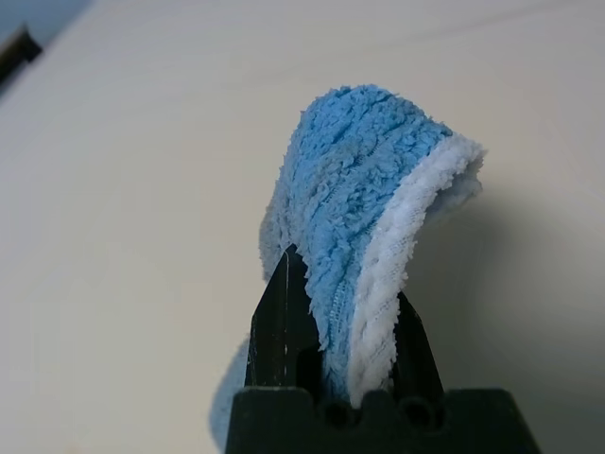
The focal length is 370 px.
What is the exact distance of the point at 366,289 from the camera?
0.081 metres

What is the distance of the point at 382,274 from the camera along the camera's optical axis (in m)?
0.081

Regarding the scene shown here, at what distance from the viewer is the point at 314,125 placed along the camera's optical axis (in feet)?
0.364

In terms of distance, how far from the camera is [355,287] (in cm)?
8.2

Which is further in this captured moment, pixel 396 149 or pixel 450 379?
pixel 450 379

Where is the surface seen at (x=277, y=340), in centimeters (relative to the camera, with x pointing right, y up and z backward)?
(-0.5, -2.6, -8.5)

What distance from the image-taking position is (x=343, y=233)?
0.087 meters

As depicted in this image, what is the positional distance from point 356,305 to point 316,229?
0.87 inches

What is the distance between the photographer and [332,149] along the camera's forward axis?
102 millimetres

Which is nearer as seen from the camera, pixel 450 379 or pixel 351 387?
pixel 351 387

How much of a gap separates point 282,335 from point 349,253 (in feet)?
0.079

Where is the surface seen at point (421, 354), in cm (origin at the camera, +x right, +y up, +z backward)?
(2.7, -2.8, -8.1)

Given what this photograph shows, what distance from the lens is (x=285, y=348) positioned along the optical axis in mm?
82

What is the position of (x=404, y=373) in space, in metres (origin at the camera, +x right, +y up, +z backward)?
(0.022, -0.031, -0.077)

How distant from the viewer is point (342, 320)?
82mm

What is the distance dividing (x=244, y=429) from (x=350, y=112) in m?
0.081

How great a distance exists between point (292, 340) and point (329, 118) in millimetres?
62

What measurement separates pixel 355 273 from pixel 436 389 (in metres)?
0.028

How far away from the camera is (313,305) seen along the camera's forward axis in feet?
0.289
